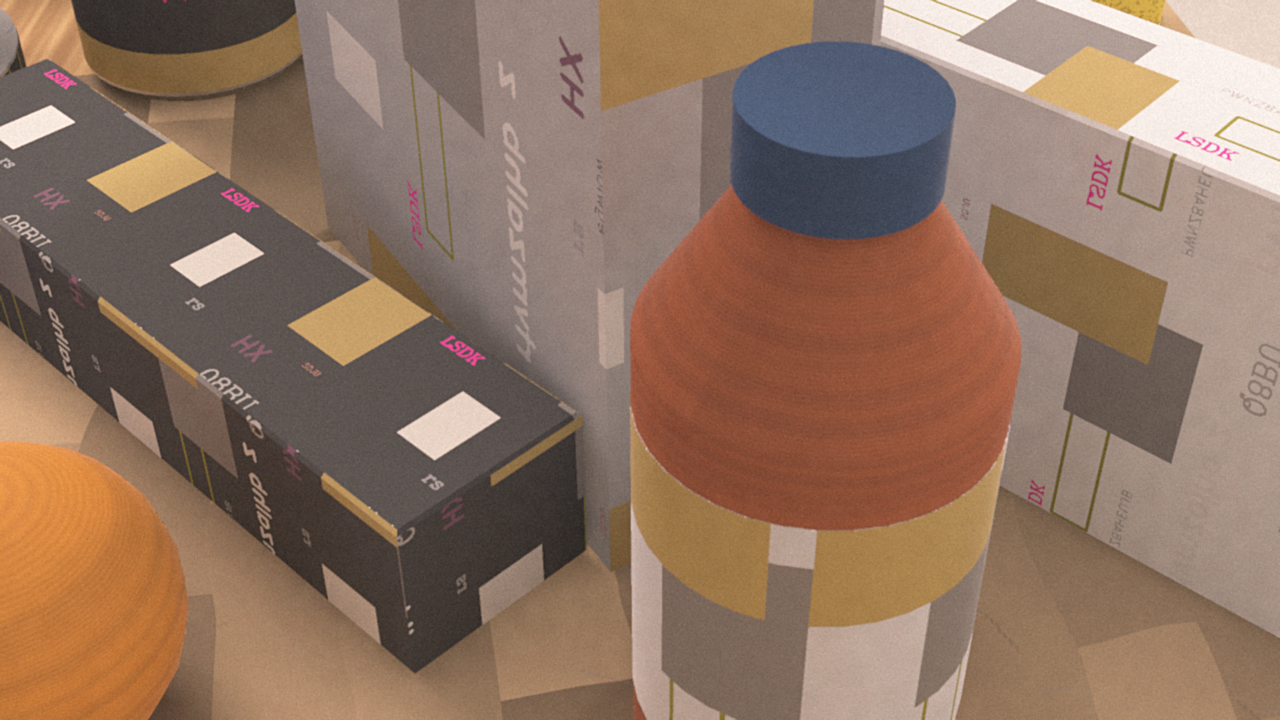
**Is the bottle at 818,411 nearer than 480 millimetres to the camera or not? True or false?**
True

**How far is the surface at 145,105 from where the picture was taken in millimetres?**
482

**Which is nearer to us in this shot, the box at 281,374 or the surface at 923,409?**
surface at 923,409

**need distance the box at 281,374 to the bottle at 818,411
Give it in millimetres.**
136

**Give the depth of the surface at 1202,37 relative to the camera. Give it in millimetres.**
2327

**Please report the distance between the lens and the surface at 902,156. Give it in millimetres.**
220

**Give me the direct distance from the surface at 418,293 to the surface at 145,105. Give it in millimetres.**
141

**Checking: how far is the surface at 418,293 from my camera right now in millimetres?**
389

